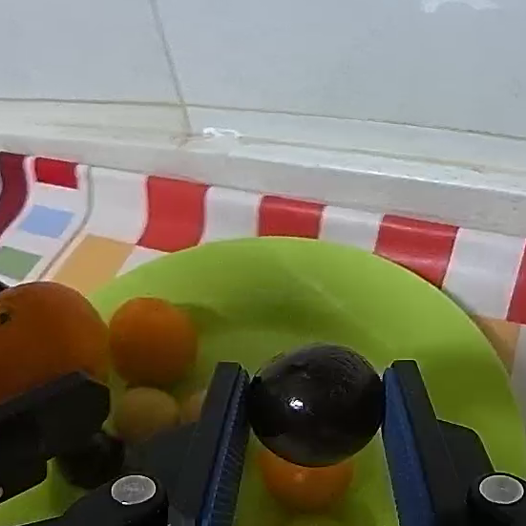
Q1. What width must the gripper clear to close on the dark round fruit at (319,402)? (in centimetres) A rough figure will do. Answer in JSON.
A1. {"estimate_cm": 3}

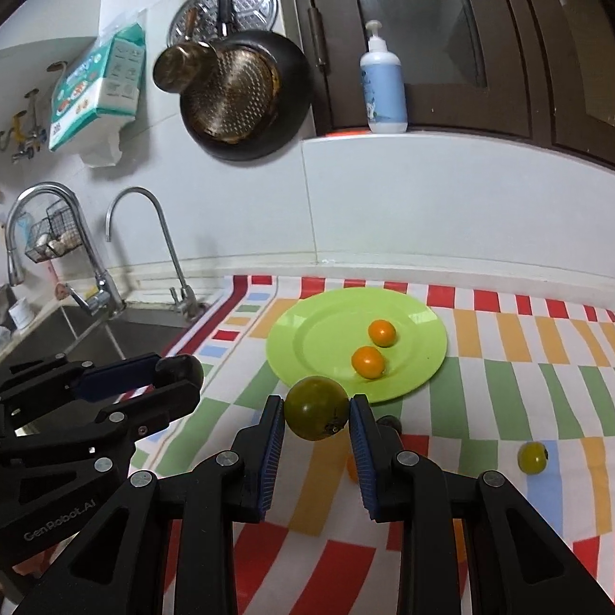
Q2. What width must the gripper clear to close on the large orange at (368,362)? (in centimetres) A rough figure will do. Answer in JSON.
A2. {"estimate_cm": 4}

